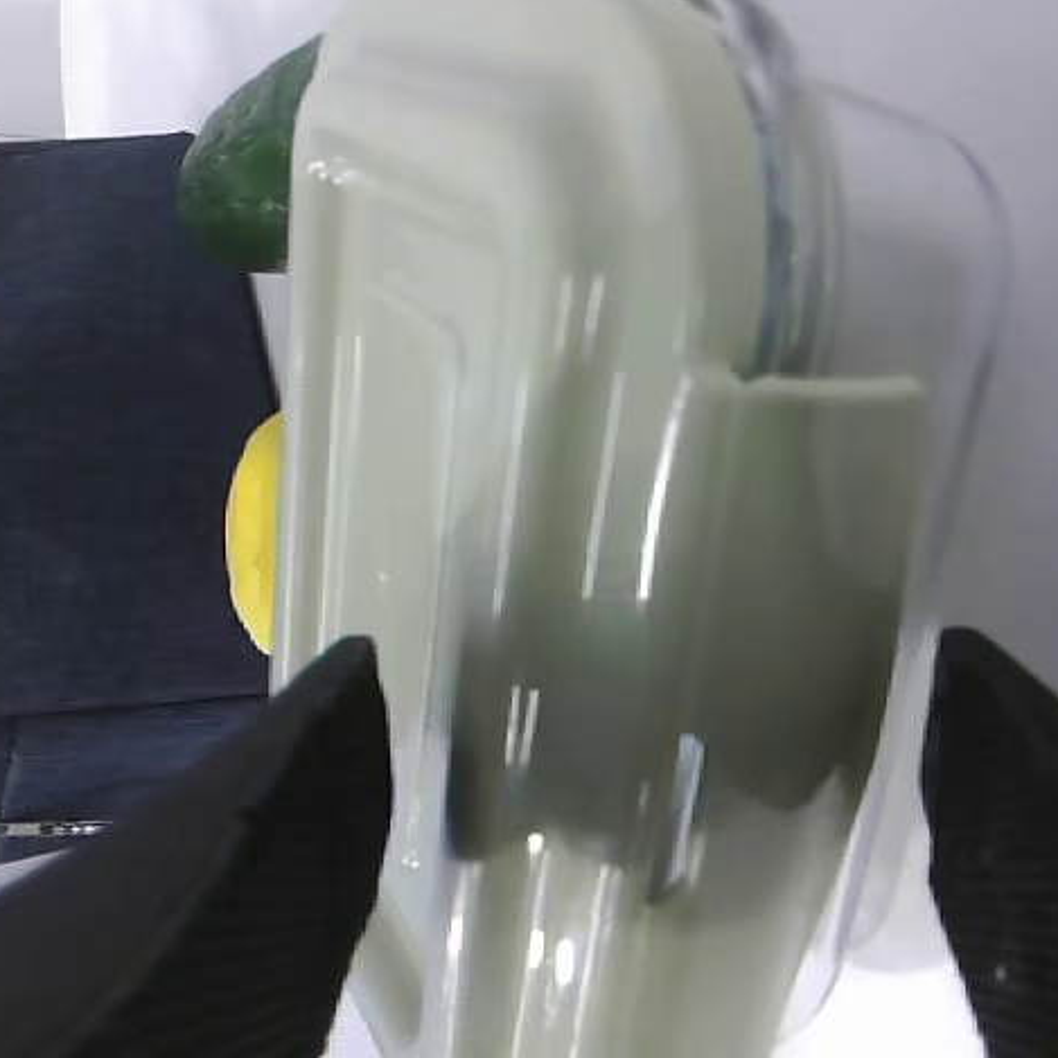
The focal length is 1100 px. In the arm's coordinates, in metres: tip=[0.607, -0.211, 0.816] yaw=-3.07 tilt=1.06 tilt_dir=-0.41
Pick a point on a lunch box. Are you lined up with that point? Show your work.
Lunch box: at (612, 495)
Spot straight below the gripper: (648, 707)
Error right in the image ≈ 0.021 m, after correcting for the viewing angle (in raw pixels, the point is left of the landing spot)
Error up in the image ≈ 0.024 m
Image right, in the arm's axes = (cos(yaw), sin(yaw)) = (cos(-3.07), sin(-3.07)) = (-0.997, -0.072)
Image up, in the arm's axes = (-sin(yaw), cos(yaw)) = (0.072, -0.997)
Move = error right × image right + error up × image up = 0.021 × (-0.997, -0.072) + 0.024 × (0.072, -0.997) = (-0.019, -0.025) m
New position = tip + move = (0.607, -0.211) + (-0.019, -0.025) = (0.588, -0.236) m
Length of the move = √((-0.019)² + (-0.025)²) = 0.031 m
Lined up (within 0.02 m)? 0.031 ≥ 0.02, so no
